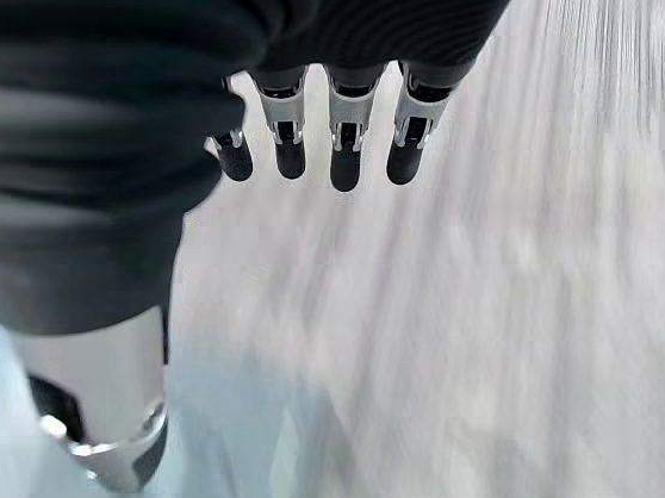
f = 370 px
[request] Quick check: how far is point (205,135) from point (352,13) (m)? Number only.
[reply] 0.042
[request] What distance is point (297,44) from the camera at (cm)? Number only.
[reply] 8.6
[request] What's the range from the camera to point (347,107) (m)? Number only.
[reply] 0.147
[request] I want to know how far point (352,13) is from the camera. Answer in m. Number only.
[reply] 0.078
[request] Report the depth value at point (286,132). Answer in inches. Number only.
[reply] 6.7
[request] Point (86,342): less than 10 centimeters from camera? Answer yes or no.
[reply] yes
